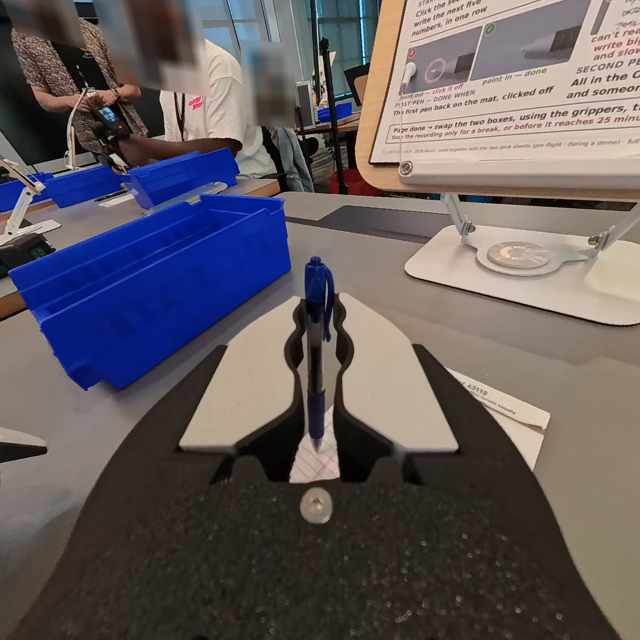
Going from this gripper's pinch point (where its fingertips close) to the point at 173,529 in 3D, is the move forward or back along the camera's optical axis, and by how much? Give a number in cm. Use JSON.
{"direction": "back", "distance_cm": 9.7}

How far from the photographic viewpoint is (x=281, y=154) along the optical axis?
1250 mm

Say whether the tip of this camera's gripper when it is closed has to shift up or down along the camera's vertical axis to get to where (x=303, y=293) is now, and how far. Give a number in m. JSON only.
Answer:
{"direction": "up", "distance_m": 0.026}

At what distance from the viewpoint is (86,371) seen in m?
0.245

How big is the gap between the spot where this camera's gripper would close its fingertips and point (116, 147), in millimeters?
1109

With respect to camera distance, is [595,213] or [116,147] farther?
[116,147]

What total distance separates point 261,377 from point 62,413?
315 millimetres

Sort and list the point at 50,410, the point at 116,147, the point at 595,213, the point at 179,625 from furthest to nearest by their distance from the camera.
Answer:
1. the point at 116,147
2. the point at 595,213
3. the point at 50,410
4. the point at 179,625

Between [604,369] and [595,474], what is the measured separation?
9.1 centimetres

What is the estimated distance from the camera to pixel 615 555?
0.431 feet

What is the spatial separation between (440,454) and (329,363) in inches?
7.77

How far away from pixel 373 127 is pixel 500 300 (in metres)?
0.223

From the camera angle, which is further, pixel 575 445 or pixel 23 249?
pixel 23 249

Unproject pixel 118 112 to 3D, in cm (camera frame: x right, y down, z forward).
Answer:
(-149.1, -153.3, 198.3)

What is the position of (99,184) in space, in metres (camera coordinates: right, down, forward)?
(-1.016, -0.624, 1.239)

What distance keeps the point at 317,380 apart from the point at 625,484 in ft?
0.600

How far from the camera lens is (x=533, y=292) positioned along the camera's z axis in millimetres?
279

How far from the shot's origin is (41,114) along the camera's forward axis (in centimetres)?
245.6

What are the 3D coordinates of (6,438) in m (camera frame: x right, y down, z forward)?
(-0.187, 0.070, 0.160)

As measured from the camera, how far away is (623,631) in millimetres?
115

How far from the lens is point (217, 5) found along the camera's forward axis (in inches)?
164.39

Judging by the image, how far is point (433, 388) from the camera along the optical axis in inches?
3.08

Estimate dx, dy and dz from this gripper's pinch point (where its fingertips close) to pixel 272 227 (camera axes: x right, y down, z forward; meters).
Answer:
(-0.062, -0.112, 0.210)

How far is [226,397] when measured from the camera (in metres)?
0.075

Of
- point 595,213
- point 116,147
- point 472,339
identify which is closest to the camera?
point 472,339

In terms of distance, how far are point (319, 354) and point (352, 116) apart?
10.559ft
